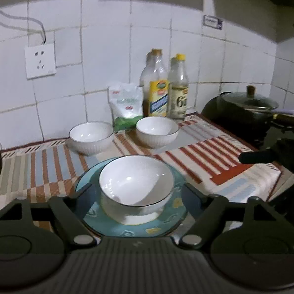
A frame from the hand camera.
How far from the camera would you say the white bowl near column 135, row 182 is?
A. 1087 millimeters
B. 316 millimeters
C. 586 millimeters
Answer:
B. 316 millimeters
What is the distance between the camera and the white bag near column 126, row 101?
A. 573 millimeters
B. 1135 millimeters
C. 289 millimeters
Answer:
A. 573 millimeters
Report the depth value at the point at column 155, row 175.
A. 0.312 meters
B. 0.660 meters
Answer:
A. 0.312 meters
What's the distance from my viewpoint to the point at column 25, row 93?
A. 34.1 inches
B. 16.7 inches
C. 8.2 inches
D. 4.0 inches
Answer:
B. 16.7 inches
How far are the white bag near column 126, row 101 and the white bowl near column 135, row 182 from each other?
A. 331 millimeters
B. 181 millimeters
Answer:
A. 331 millimeters
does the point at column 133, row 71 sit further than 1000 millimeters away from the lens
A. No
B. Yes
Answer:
A. No
